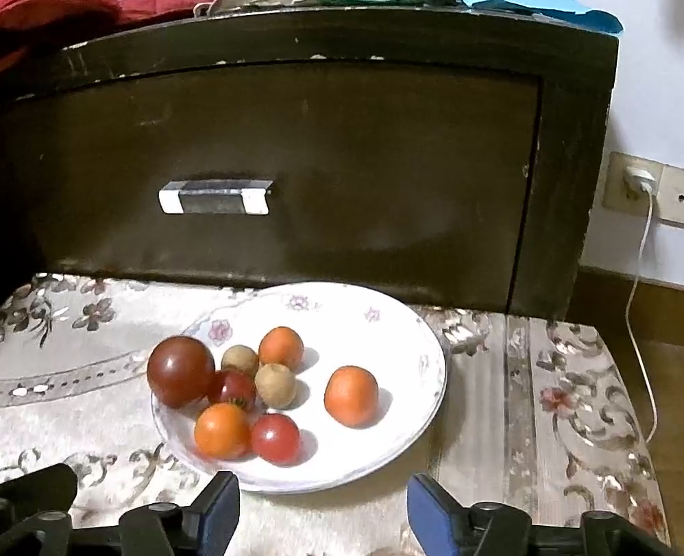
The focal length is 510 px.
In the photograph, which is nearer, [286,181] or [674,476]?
[286,181]

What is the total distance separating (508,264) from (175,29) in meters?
0.288

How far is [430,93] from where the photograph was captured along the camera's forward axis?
306 mm

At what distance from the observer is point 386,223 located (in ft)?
1.192

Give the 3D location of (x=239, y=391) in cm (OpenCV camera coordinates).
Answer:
(-6.1, 6.6, 29.1)

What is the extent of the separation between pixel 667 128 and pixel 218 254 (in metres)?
0.630

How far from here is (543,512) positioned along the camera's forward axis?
9.25 inches

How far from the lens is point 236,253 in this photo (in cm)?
40.7

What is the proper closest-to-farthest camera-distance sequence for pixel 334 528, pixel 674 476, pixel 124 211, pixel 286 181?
1. pixel 334 528
2. pixel 286 181
3. pixel 124 211
4. pixel 674 476

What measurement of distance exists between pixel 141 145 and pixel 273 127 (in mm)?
112

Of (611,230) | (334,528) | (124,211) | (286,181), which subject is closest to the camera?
(334,528)

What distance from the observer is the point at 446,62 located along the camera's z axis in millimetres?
289

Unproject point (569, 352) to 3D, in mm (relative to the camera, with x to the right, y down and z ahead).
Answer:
(166, 50, 343)

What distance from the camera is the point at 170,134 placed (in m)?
0.360

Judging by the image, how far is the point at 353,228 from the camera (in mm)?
372

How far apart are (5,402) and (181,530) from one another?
0.334 meters

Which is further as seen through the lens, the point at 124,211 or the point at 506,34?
the point at 124,211

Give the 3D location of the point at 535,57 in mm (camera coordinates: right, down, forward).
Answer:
(116, -138, 274)

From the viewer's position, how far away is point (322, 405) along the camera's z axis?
30.6 centimetres

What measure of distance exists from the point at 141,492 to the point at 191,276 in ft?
0.695

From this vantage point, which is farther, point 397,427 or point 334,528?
point 397,427

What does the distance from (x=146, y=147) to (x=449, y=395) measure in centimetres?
29.0

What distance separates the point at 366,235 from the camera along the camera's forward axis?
0.372 m
